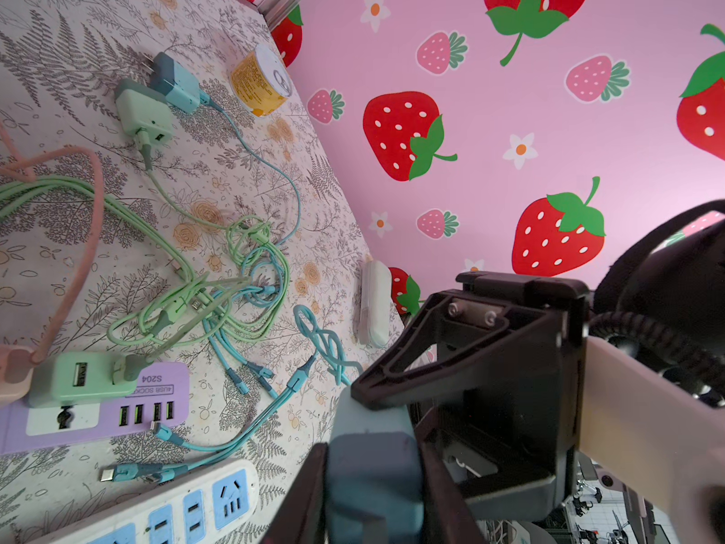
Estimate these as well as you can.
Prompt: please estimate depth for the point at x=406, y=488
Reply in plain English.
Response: About 3.0 in from the camera.

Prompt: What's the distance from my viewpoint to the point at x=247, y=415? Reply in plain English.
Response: I'd say 13.3 in.

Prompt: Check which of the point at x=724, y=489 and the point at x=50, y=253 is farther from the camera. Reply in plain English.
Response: Farther: the point at x=50, y=253

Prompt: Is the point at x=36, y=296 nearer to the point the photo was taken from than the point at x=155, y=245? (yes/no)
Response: yes

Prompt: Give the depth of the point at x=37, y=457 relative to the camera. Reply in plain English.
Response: The point at x=37, y=457 sits about 8.1 in away.

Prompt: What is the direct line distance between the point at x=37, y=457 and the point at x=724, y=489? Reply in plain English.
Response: Around 13.7 in.

